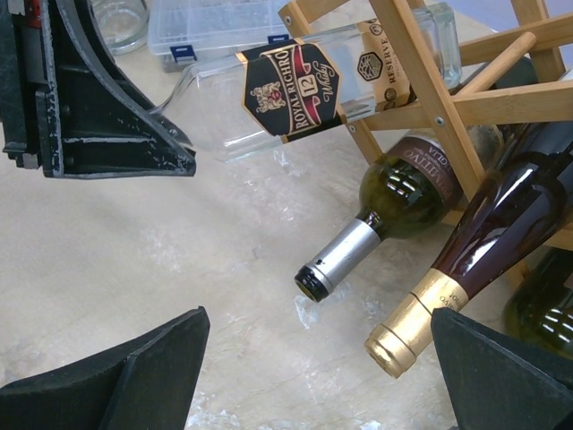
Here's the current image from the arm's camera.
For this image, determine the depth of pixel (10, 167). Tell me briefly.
18.9 inches from the camera.
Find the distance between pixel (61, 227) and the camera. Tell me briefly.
About 17.2 inches from the camera.
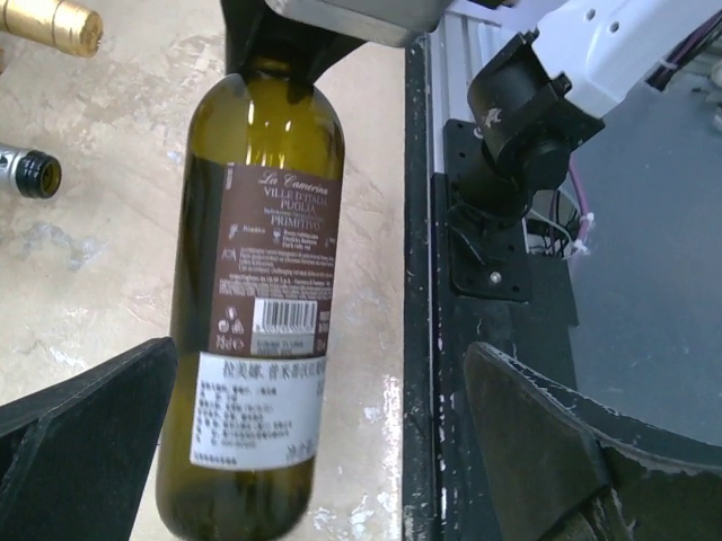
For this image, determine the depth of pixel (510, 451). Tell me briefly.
4.4 inches from the camera.
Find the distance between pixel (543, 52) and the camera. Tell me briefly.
About 12.9 inches from the camera.
